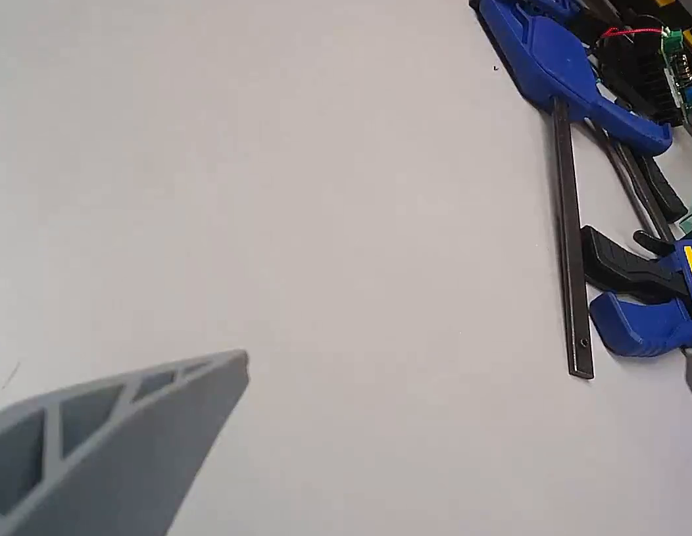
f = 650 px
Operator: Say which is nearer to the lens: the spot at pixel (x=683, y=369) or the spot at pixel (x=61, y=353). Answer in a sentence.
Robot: From the camera's viewpoint, the closer of the spot at pixel (x=683, y=369) and the spot at pixel (x=61, y=353) is the spot at pixel (x=61, y=353).
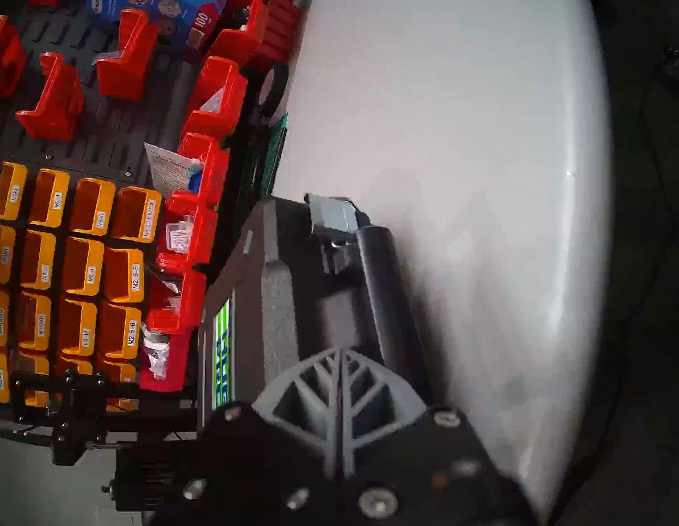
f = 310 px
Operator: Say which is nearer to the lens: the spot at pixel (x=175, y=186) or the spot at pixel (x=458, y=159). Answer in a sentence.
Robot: From the camera's viewpoint, the closer of the spot at pixel (x=175, y=186) and the spot at pixel (x=458, y=159) is the spot at pixel (x=458, y=159).
